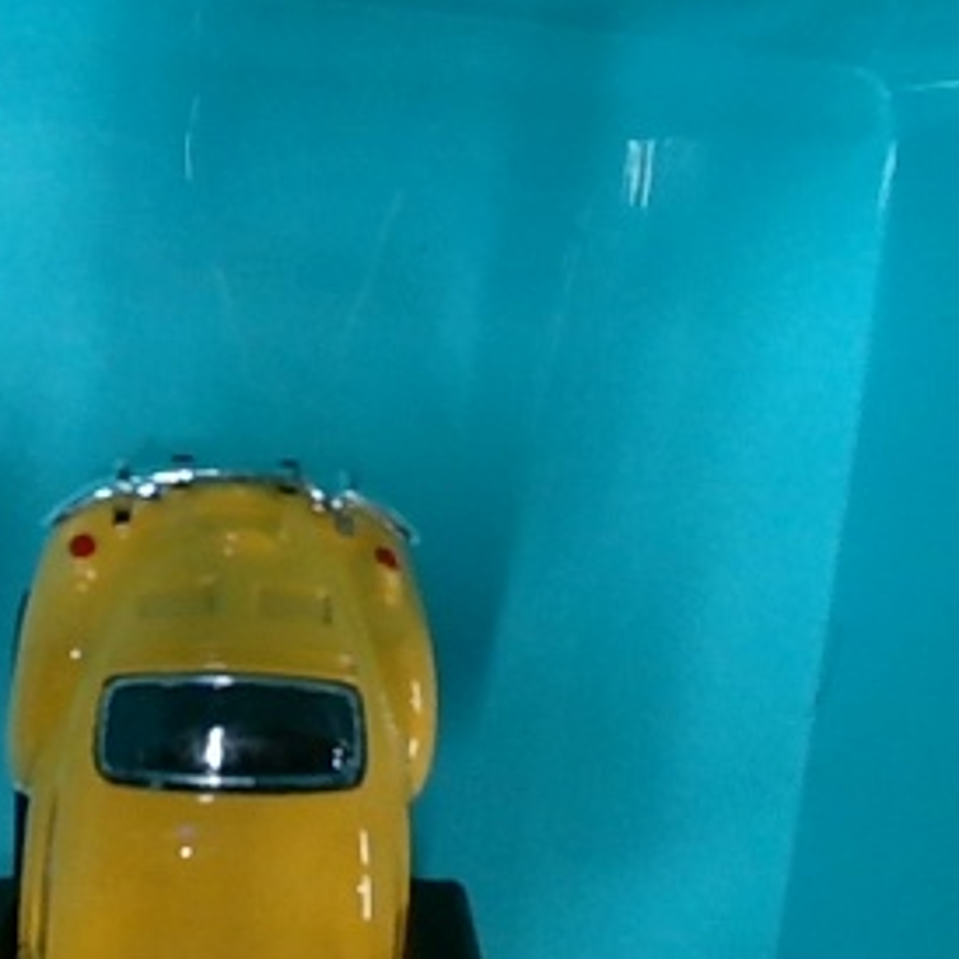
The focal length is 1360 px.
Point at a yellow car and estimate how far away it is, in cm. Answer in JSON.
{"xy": [225, 691], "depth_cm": 13.2}
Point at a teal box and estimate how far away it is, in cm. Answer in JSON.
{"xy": [729, 92], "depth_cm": 17.6}
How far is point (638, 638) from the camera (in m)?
0.186
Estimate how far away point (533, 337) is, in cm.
17.6
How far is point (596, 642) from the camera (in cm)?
18.5
